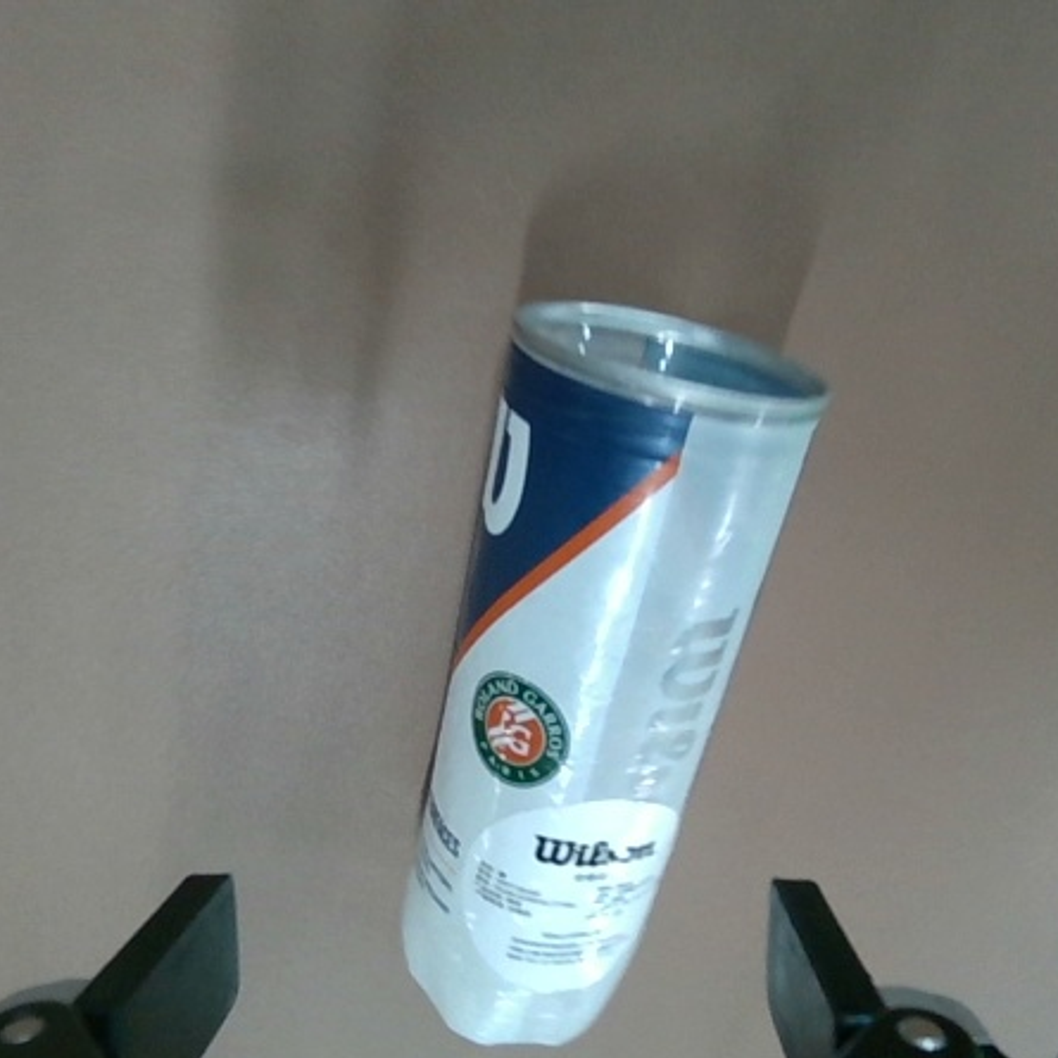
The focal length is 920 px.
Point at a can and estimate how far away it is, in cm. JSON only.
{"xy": [655, 429], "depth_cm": 18.6}
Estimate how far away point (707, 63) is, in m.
0.208
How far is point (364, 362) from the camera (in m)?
0.234
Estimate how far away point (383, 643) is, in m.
0.274
